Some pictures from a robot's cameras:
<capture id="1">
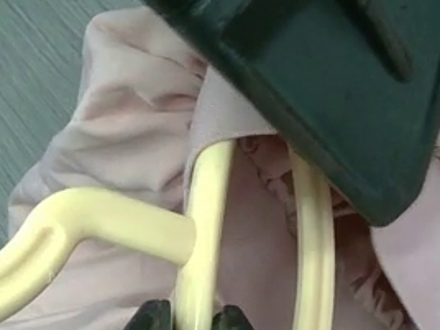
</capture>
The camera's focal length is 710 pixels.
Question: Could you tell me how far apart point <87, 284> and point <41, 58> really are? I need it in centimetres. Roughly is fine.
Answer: It's about 19cm.

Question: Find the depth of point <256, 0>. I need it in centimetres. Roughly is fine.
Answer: About 11cm from the camera.

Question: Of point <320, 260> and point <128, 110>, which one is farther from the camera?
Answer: That's point <128, 110>.

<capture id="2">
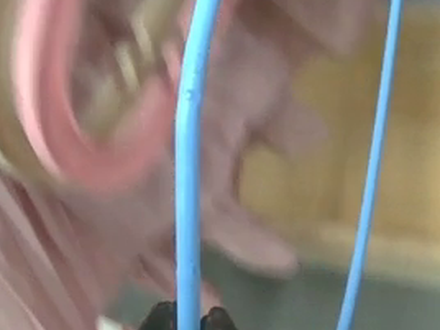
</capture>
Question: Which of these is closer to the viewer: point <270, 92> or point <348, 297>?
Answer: Point <270, 92> sits closer.

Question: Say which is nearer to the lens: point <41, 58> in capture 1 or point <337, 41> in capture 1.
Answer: Closer: point <337, 41> in capture 1

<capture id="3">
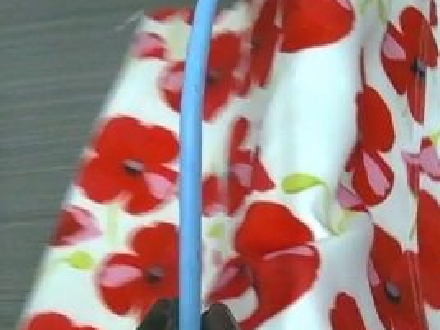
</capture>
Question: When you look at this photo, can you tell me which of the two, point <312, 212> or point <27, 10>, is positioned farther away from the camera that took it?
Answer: Point <27, 10> is further away.

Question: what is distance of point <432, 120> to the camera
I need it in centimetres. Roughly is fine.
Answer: Around 38cm.

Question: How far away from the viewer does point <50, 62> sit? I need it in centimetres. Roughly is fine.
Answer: 48cm.

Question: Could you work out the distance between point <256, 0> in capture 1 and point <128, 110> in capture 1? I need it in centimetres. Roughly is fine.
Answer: Close to 14cm.

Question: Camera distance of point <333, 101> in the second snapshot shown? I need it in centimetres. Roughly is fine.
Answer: Looks like 69cm.

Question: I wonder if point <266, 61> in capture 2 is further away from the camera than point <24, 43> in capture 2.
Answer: yes

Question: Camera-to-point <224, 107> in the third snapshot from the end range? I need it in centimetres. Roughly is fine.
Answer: The depth is 14cm.

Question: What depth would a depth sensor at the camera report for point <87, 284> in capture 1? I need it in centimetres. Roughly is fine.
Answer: Its depth is about 27cm.

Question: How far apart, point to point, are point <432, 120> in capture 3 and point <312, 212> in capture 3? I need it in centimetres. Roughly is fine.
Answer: About 15cm, straight-line.

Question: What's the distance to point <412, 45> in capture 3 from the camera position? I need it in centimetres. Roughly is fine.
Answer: That's 37cm.

